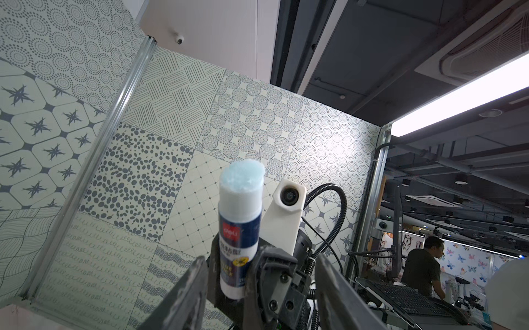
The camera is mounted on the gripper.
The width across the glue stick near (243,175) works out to 0.022 m.
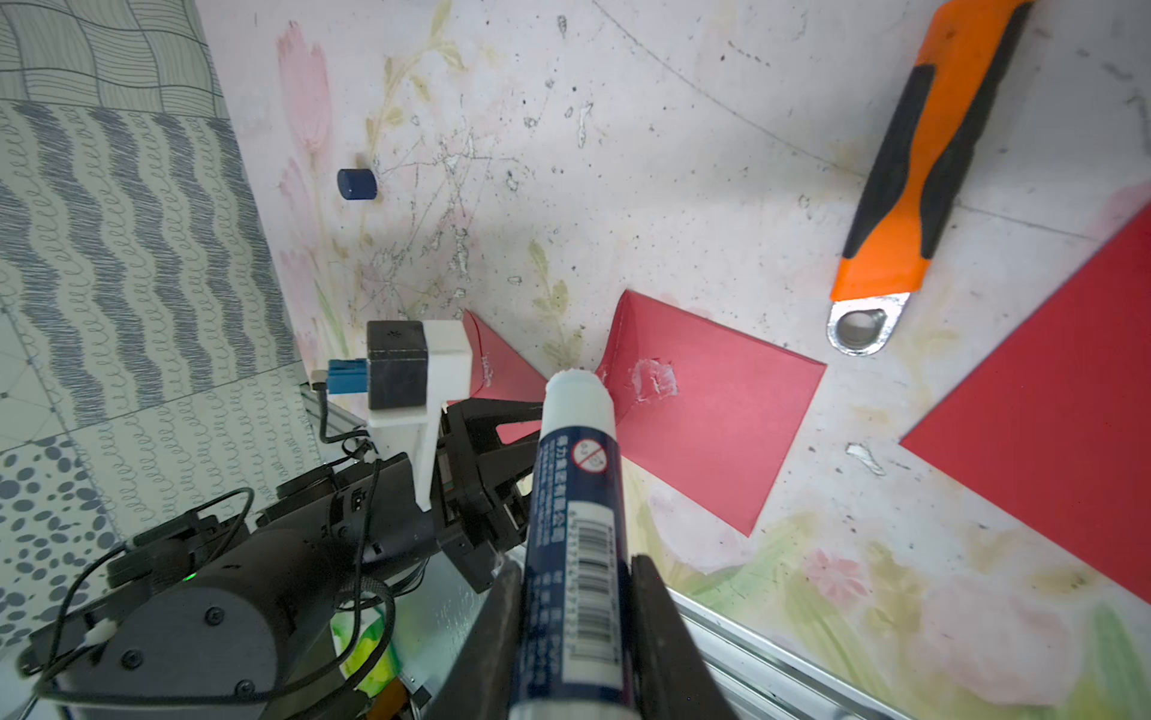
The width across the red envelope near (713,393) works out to 0.119 m.
